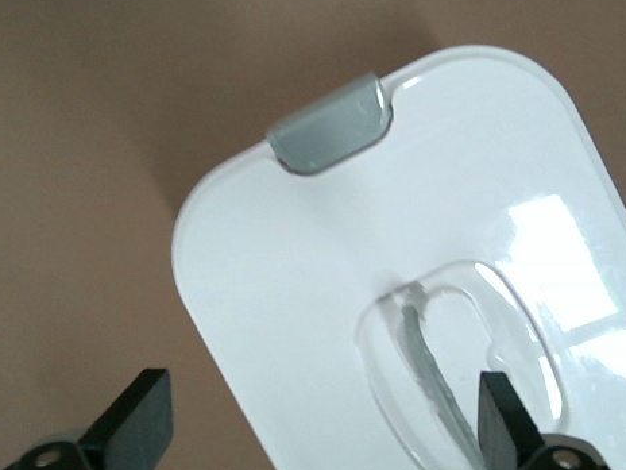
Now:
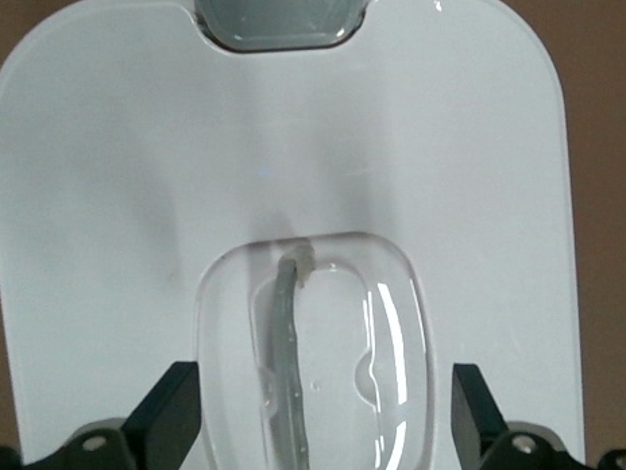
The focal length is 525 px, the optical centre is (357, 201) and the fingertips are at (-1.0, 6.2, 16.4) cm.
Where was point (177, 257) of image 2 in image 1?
[332, 328]
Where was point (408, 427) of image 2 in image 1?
[543, 384]
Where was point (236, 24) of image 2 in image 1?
[308, 156]
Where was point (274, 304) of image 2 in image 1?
[409, 339]
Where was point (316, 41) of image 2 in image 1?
[365, 141]
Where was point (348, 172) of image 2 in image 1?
[425, 224]
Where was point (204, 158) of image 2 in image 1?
[323, 255]
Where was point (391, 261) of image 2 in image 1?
[481, 273]
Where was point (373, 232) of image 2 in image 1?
[459, 259]
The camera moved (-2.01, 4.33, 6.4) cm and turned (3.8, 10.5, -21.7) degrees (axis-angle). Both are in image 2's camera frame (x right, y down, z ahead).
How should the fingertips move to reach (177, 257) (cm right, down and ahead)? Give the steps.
Same point in image 1: (332, 328)
Lens distortion: small
Corrected for the turn = (332, 328) rotated by (-3.8, -10.5, 21.7) degrees = (180, 332)
Shift in y = 332 - 257 = 75 px
Pixels from centre = 332 - 201 = 131 px
Depth = (focal length · move down - pixels from centre · move ahead) / shift = (525 · 4.33 - 131 · 6.4) / 75 = (2273.25 - 838.4) / 75 = 1434.85 / 75 = 19.1 cm
Right of the camera = (x - centre x) · depth / focal length = (177 - 357) · 19.1 / 525 = -6.5 cm
Down from the camera = (y - centre y) · depth / focal length = (257 - 201) · 19.1 / 525 = 2.0 cm
Offset = (right, down, depth) - fingertips = (-6.5, 2.0, 19.1) - (-1.0, 6.2, 16.4) = (-5.5, -4.2, 2.7) cm
Would closing now pinch that exact spot? no
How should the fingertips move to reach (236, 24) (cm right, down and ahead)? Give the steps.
Same point in image 1: (308, 156)
Lens distortion: small
Corrected for the turn = (308, 156) rotated by (-3.8, -10.5, 21.7) degrees = (225, 156)
Shift in y = 156 - 24 = 132 px
Pixels from centre = 156 - 201 = -45 px
Depth = (focal length · move down - pixels from centre · move ahead) / shift = (525 · 4.33 - (-45) · 6.4) / 132 = (2273.25 - (-288)) / 132 = 2561.25 / 132 = 19.4 cm
Right of the camera = (x - centre x) · depth / focal length = (236 - 357) · 19.4 / 525 = -4.5 cm
Down from the camera = (y - centre y) · depth / focal length = (24 - 201) · 19.4 / 525 = -6.5 cm
Offset = (right, down, depth) - fingertips = (-4.5, -6.5, 19.4) - (-1.0, 6.2, 16.4) = (-3.5, -12.7, 3.0) cm
Would closing now pinch that exact spot? no
